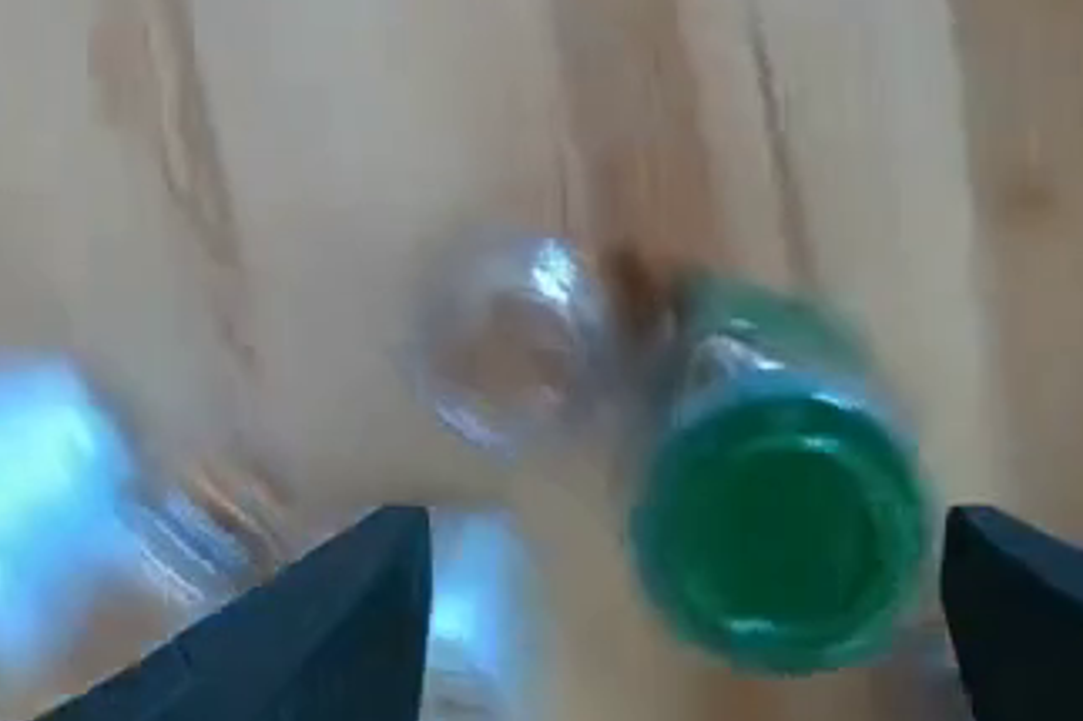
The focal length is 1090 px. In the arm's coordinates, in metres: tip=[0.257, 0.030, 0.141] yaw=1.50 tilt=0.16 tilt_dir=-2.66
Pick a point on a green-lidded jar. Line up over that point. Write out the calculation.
Green-lidded jar: pixel (776, 524)
Where the gripper would land: (693, 424)
Error right in the image ≈ 0.012 m
Error up in the image ≈ -0.014 m
Image right, in the arm's axes = (cos(yaw), sin(yaw)) = (cos(1.50), sin(1.50)) = (0.071, 0.997)
Image up, in the arm's axes = (-sin(yaw), cos(yaw)) = (-0.997, 0.071)
Move = error right * image right + error up * image up = 0.012 * (0.071, 0.997) + (-0.014) * (-0.997, 0.071) = (0.015, 0.011) m
Goal = tip + move = (0.257, 0.030) + (0.015, 0.011) = (0.272, 0.041) m
Length of the move = sqrt(0.015^2 + 0.011^2) = 0.019 m
Lined up already (within 0.02 m)? 0.019 < 0.02, so yes
